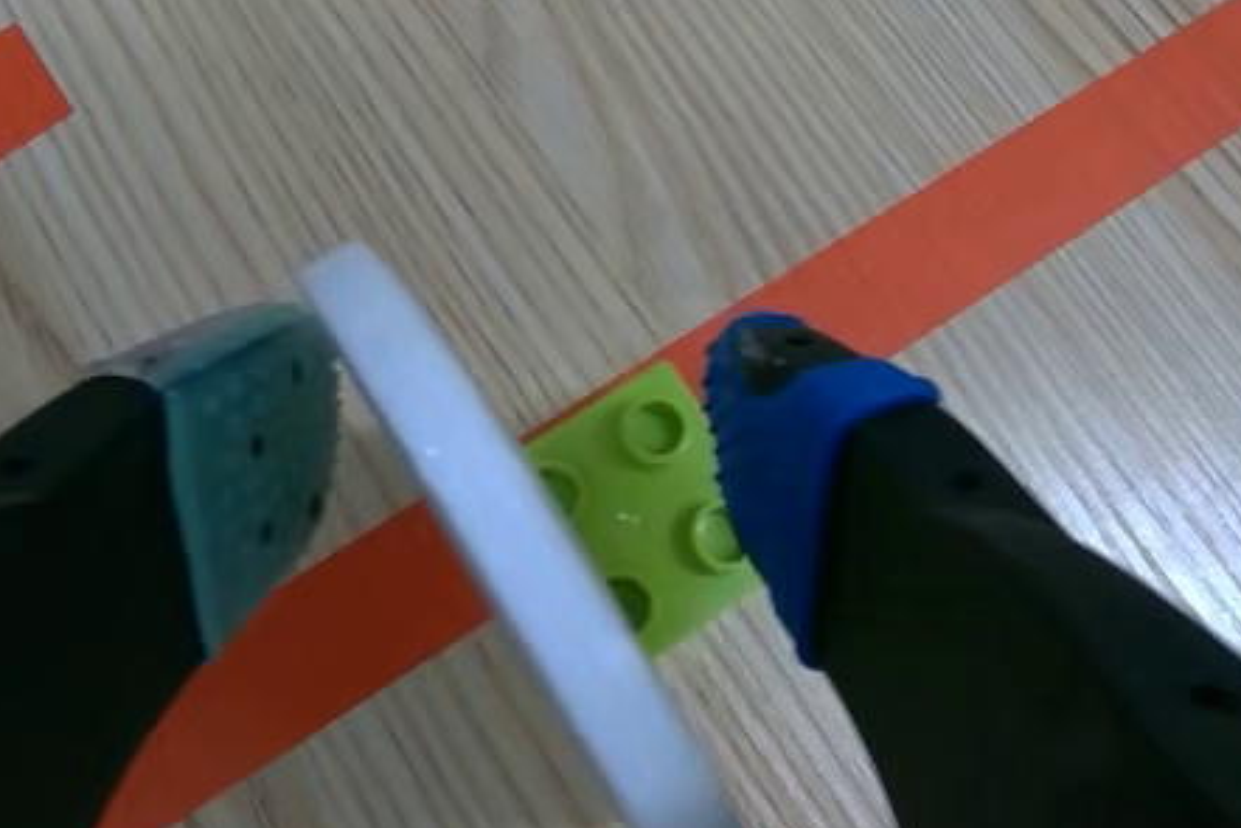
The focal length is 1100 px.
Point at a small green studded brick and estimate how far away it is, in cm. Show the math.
Pixel: (649, 498)
Opposite edges: (596, 402), (720, 609)
Apparent size = √((720 - 596)² + (609 - 402)²) = 241 px
Actual size ≈ 3.4 cm
Depth = focal length · actual size / apparent size = 1100 · 3.4 / 241 = 15.5 cm
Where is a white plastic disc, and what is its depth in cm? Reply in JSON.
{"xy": [523, 585], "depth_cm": 7.3}
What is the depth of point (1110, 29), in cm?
18.8
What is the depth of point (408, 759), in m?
0.15
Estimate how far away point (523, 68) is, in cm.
18.1
